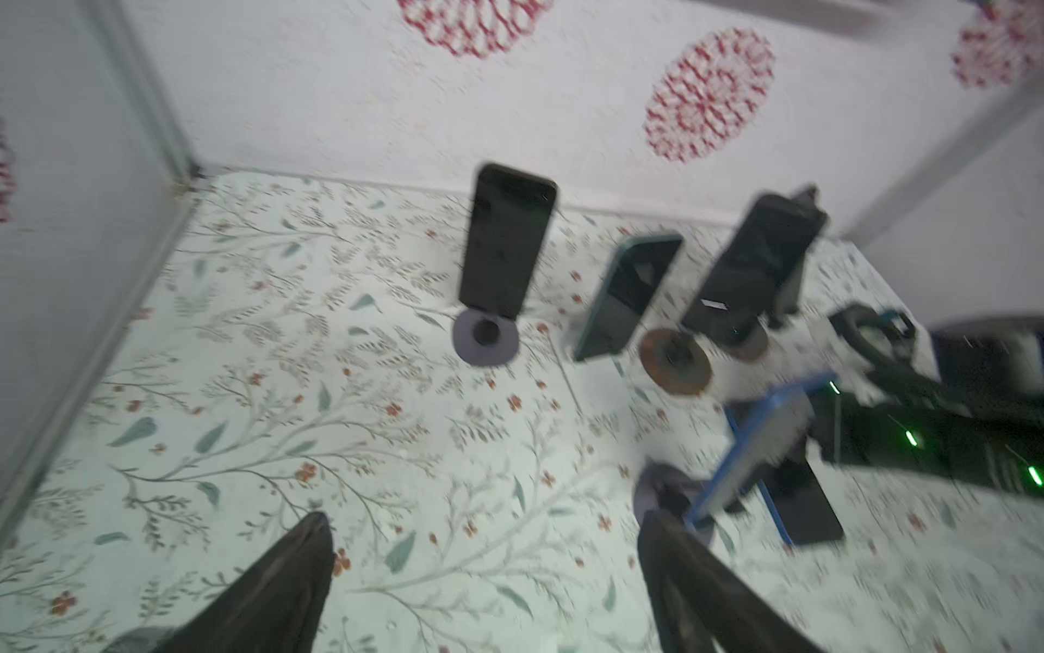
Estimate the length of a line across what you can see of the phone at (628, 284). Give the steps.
Actual span ~ 13.8 cm
Endpoints: (592, 356), (655, 234)
Span in pixels = sqrt((655 - 592)**2 + (356 - 234)**2) = 137 px
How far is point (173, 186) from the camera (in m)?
0.519
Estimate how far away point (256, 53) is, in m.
0.441
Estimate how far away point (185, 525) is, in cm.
28.9
